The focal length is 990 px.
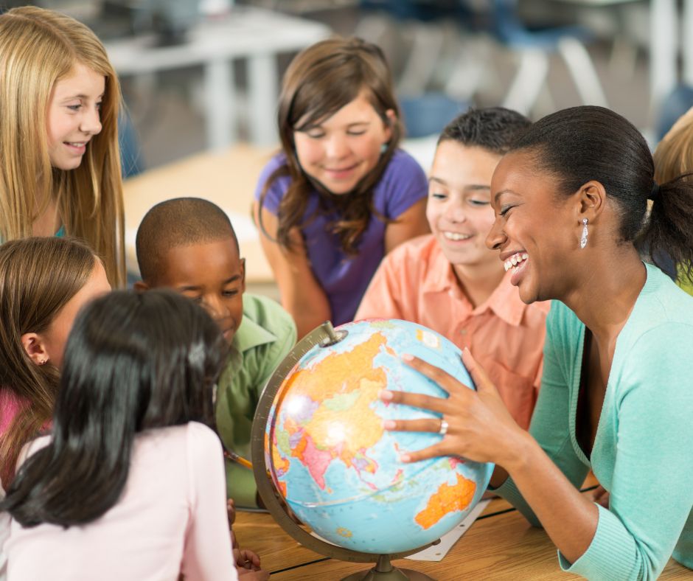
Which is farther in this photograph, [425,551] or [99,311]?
[425,551]

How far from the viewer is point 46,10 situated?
8.57 ft

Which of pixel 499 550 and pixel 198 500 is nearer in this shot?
pixel 198 500

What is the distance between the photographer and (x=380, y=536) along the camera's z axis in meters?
1.66

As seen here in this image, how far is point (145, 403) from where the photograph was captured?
156 centimetres

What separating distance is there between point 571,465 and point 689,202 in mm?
660

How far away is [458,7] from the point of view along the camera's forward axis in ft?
32.8

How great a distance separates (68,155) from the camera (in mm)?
2557

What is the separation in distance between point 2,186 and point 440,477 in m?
1.42

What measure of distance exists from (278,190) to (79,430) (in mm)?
1796

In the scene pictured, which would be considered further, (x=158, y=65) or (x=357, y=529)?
(x=158, y=65)

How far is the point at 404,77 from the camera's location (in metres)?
10.7

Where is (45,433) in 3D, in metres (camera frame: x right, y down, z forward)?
(-0.51, 0.24, 1.69)

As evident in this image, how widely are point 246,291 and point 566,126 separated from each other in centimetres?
193

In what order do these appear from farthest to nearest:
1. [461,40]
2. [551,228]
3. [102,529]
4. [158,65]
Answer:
[461,40], [158,65], [551,228], [102,529]

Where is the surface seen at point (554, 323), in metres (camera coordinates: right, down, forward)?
(0.45, 0.07, 2.12)

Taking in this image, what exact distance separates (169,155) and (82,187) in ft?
19.7

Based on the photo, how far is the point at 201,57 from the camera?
704 cm

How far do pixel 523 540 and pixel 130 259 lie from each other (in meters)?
2.10

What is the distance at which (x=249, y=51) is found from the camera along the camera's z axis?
7160 millimetres

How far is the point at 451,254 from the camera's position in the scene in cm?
252

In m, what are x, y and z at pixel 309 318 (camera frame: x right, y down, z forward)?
(-0.12, 0.09, 3.31)

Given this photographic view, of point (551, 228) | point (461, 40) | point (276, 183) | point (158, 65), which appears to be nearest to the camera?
point (551, 228)
